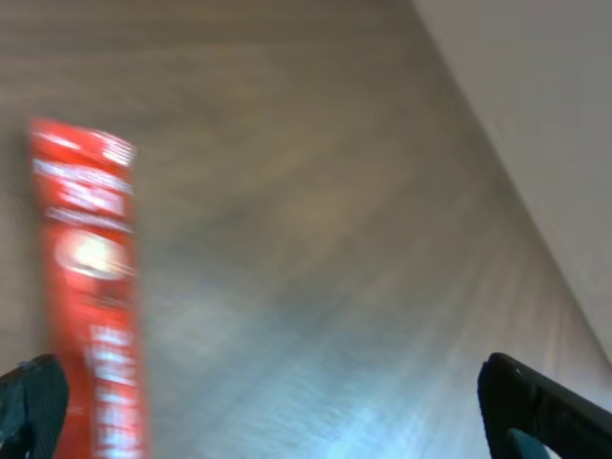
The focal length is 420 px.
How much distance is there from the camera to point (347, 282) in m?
0.26

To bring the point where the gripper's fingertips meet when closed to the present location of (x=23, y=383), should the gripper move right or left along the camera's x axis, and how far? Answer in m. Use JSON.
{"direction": "left", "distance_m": 0.048}

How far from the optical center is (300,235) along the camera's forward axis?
240 mm

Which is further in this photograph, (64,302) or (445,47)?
(445,47)

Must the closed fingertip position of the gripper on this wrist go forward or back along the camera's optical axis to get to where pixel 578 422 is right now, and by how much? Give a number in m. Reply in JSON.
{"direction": "back", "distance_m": 0.027}

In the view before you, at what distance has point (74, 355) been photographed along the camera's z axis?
138 mm

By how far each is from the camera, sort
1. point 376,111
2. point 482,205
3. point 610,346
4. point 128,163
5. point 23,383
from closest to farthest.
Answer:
1. point 23,383
2. point 128,163
3. point 376,111
4. point 482,205
5. point 610,346

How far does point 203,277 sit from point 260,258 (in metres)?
0.04

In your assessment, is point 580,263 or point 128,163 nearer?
point 128,163

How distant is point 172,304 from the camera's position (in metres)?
0.17

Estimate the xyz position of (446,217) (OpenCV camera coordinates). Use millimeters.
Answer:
(126, -11, 381)

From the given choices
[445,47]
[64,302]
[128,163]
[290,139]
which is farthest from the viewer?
[445,47]

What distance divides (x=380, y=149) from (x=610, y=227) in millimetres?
363

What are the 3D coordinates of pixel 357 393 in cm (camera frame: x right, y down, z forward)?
(2.8, 9.0, 23.0)

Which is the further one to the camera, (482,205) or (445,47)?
(445,47)

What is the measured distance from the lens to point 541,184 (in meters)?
0.54

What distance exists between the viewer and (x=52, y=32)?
0.572 feet

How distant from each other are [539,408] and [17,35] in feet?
0.71

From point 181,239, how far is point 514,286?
371mm

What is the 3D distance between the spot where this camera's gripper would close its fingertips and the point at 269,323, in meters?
0.11

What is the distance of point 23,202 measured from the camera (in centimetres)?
14.4

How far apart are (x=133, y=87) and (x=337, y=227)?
143 millimetres

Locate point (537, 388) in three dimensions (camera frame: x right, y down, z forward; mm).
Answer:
(42, 29, 78)

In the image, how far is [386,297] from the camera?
0.913 ft

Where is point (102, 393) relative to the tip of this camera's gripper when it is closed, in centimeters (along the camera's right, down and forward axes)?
(-6.4, 2.3, 4.4)

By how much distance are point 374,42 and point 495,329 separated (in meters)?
0.29

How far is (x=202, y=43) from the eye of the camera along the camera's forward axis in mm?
237
